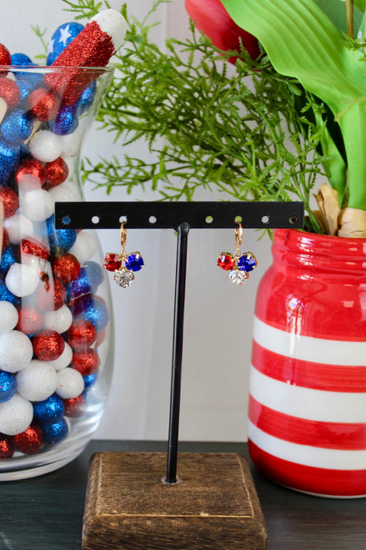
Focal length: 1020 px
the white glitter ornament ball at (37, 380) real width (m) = 0.02
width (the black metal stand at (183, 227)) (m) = 0.11
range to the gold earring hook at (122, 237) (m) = 0.45
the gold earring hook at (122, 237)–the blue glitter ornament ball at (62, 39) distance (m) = 0.13
